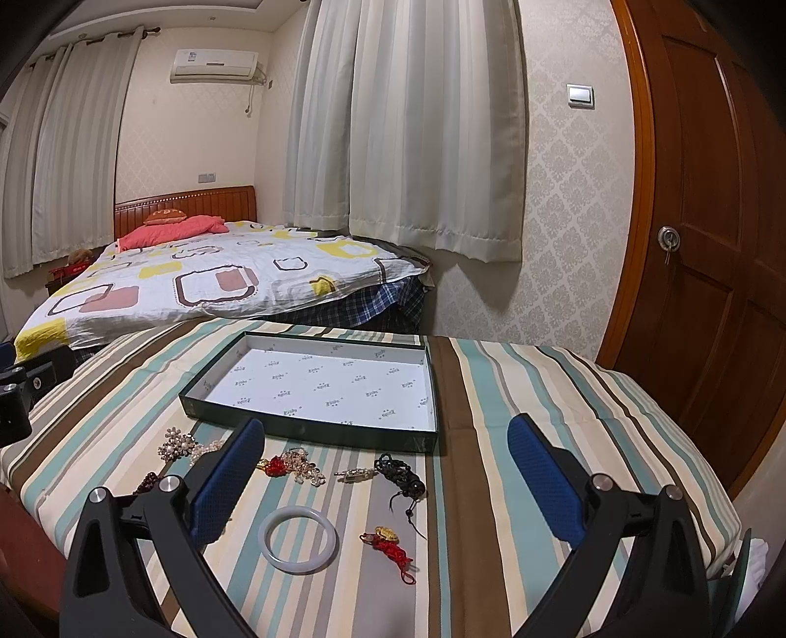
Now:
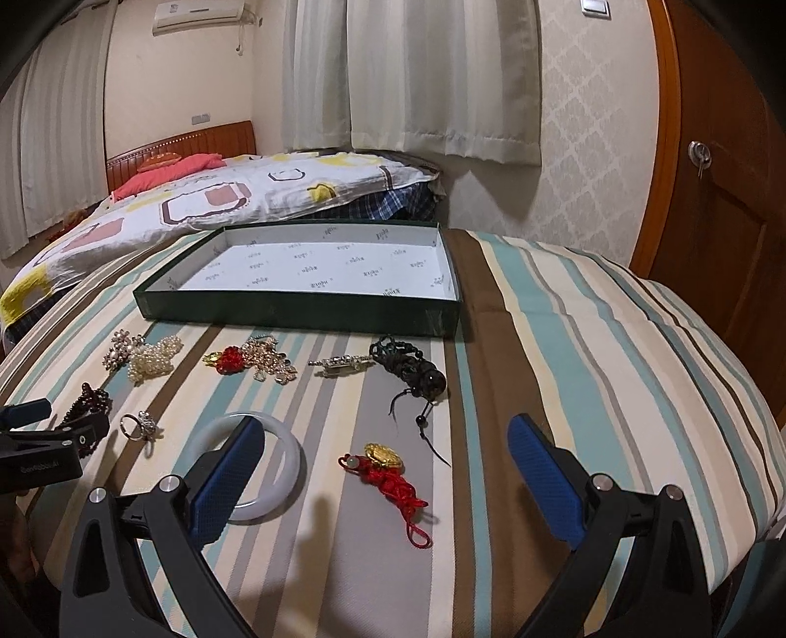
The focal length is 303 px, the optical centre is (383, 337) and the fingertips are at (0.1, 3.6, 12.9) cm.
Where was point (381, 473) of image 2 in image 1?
[385, 544]
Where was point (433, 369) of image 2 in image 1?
[417, 480]
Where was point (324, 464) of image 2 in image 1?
[350, 539]
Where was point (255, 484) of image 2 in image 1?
[305, 550]
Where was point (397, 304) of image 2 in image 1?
[393, 434]
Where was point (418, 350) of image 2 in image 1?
[407, 465]
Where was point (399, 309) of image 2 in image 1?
[395, 437]
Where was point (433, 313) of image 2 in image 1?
[418, 438]
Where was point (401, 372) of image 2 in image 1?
[396, 480]
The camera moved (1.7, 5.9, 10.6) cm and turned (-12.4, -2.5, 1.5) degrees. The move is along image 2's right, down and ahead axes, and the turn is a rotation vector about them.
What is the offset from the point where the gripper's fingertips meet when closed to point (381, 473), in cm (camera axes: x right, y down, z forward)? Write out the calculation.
In image 1: (385, 544)
Lens distortion: too large to triangulate
Depth ≈ 14.3 cm
Right of the camera ≈ -0.1 cm
Down from the camera ≈ 7.0 cm
From the fingertips = (right, down, depth) − fingertips = (-0.1, 7.0, 14.3) − (0.1, 3.6, 12.9) = (-0.2, 3.4, 1.4) cm
Would the fingertips close on that exact spot? no
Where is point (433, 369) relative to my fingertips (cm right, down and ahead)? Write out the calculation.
In image 1: (417, 480)
Lens distortion: too large to triangulate
Depth ≈ 19.5 cm
Right of the camera = (x − centre x) × depth / focal length = (433 − 383) × 19.5 / 303 = 3.2 cm
Down from the camera = (y − centre y) × depth / focal length = (369 − 337) × 19.5 / 303 = 2.1 cm
From the fingertips = (right, down, depth) − fingertips = (3.2, 2.1, 19.5) − (0.1, 3.6, 12.9) = (3.1, -1.5, 6.6) cm
Would the fingertips close on that exact spot? no
